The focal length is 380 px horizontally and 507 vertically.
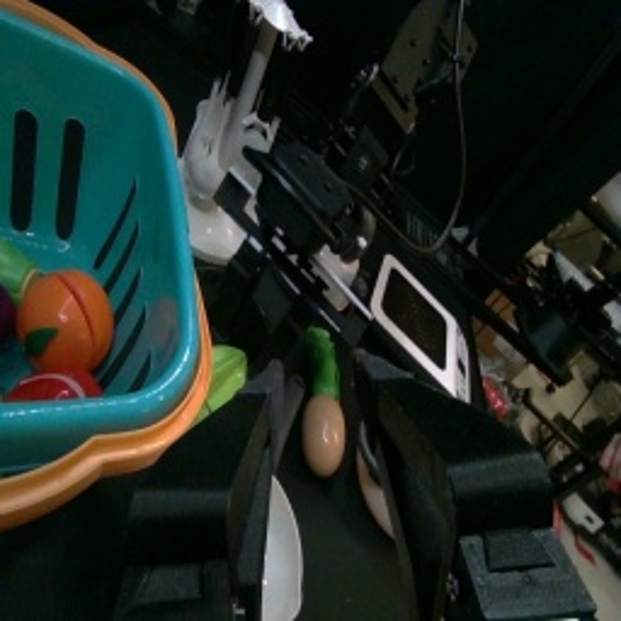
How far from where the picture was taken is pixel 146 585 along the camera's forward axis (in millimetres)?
68

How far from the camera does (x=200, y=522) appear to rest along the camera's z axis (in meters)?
0.069

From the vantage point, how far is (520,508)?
2.81 inches

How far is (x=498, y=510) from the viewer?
7.1cm

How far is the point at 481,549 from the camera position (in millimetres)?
70

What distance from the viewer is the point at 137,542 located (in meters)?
0.068

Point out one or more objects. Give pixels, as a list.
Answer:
- basket (86, 270)
- orange round fruit (66, 318)

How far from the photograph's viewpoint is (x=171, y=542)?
0.068m

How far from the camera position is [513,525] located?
0.071m
